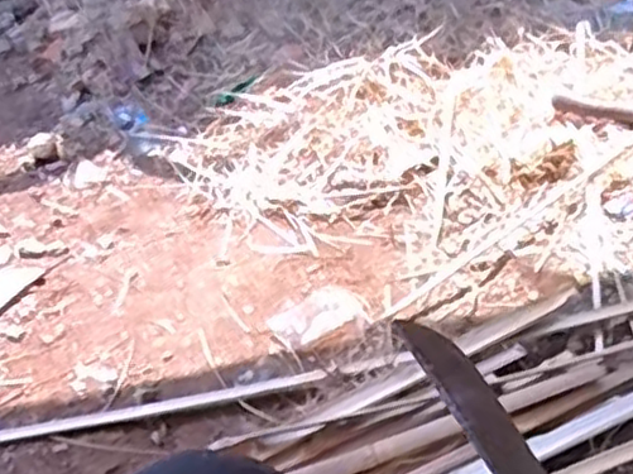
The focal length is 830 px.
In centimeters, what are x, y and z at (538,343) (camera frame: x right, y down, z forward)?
(28.7, 13.7, 105.0)

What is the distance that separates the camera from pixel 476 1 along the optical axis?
5.374 feet

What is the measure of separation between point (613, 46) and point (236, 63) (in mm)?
703

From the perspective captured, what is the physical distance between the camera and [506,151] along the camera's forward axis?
4.169 ft

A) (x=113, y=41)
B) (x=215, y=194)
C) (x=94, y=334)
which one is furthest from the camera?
(x=113, y=41)

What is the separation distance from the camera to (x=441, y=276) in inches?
45.67

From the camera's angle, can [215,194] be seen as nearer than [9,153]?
Yes

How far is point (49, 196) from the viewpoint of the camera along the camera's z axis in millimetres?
1369

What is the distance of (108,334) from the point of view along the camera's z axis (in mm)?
1128

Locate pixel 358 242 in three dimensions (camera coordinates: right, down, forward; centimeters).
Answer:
(6.3, 0.8, 124.4)

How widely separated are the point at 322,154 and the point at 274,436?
53.5 centimetres

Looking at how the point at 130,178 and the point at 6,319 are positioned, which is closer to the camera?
the point at 6,319

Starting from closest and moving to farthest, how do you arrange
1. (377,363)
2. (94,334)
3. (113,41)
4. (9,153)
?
(377,363) < (94,334) < (9,153) < (113,41)

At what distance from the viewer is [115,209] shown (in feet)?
4.425

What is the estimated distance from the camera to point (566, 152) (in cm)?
124.6

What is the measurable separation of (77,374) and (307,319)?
30.4cm

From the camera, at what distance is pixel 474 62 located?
1425mm

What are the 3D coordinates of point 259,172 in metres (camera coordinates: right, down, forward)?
(-0.091, -0.103, 1.337)

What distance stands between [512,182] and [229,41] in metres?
0.745

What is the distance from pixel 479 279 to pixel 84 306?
55.7 cm

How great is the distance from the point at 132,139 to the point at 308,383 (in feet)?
2.185

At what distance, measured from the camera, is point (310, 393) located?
3.287ft

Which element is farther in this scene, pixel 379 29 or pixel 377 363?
pixel 379 29
